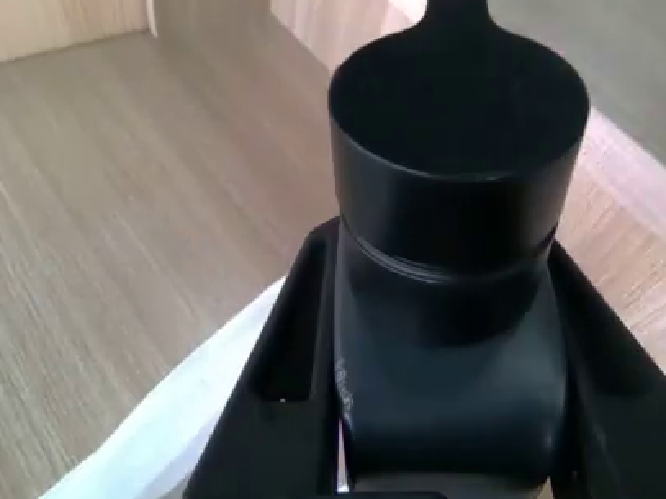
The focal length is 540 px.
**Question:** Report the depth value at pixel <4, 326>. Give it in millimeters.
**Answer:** Approx. 361 millimeters

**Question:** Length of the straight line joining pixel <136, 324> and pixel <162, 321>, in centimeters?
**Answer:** Approx. 1.7 centimeters

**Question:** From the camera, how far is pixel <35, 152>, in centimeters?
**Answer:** Approx. 44.3 centimeters

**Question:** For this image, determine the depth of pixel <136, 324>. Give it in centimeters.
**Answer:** Approx. 37.3 centimeters

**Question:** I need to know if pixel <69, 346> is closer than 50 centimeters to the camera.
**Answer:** Yes

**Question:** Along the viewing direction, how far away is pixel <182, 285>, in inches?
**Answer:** Approx. 15.5 inches

